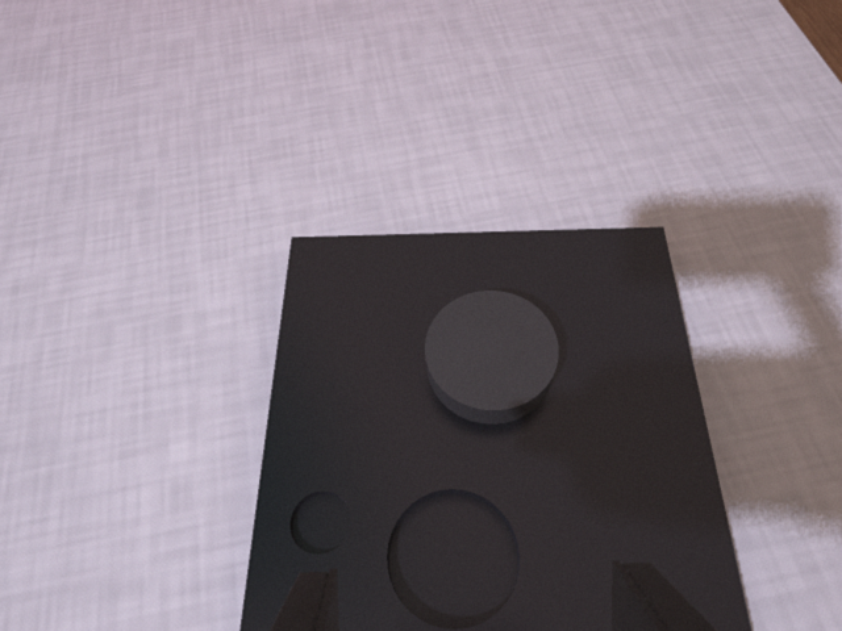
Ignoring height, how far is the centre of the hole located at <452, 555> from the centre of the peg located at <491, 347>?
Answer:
7.4 cm
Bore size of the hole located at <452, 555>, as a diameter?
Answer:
4.6 cm
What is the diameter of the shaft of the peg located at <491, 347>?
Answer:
5.0 cm
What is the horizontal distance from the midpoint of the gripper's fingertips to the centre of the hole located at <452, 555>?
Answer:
2.7 cm
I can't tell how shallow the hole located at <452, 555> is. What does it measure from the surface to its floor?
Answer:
0.8 cm
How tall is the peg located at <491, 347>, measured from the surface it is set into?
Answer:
1.5 cm
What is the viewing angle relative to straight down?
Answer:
29°
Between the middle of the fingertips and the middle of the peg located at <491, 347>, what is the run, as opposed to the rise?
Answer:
9.9 cm
